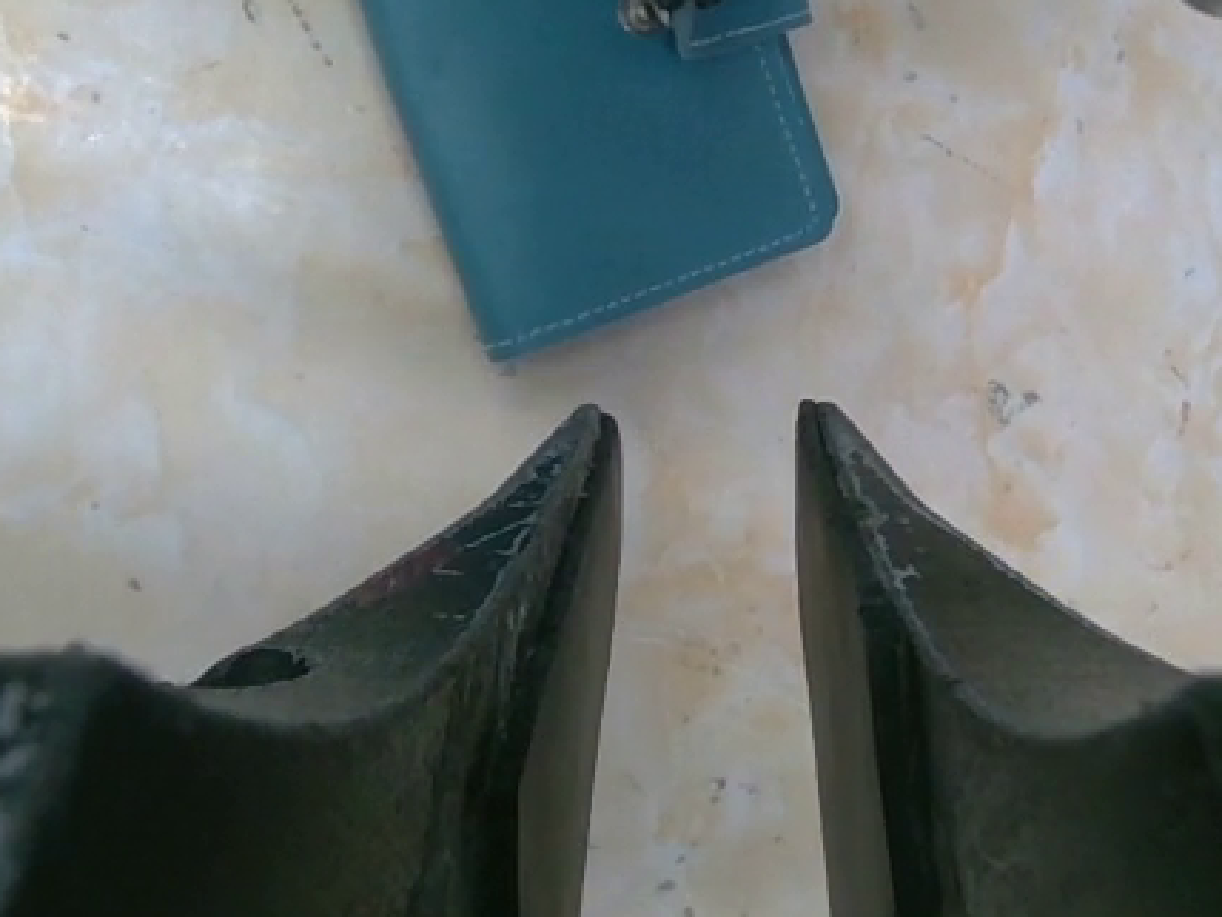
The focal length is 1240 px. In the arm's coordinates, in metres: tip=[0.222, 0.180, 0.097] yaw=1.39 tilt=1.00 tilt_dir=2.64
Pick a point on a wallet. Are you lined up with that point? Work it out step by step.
Wallet: pixel (625, 172)
Spot straight below the gripper: (500, 417)
Offset right in the picture ≈ 0.017 m
Offset up in the picture ≈ 0.045 m
Picture right, in the arm's axes = (cos(yaw), sin(yaw)) = (cos(1.39), sin(1.39)) = (0.180, 0.984)
Picture up, in the arm's axes = (-sin(yaw), cos(yaw)) = (-0.984, 0.180)
Move = offset right × picture right + offset up × picture up = 0.017 × (0.180, 0.984) + 0.045 × (-0.984, 0.180) = (-0.041, 0.025) m
Goal = tip + move = (0.222, 0.180) + (-0.041, 0.025) = (0.181, 0.205) m
Distance to move = √((-0.041)² + 0.025²) = 0.048 m
Lined up (within 0.02 m)? 0.048 ≥ 0.02, so no
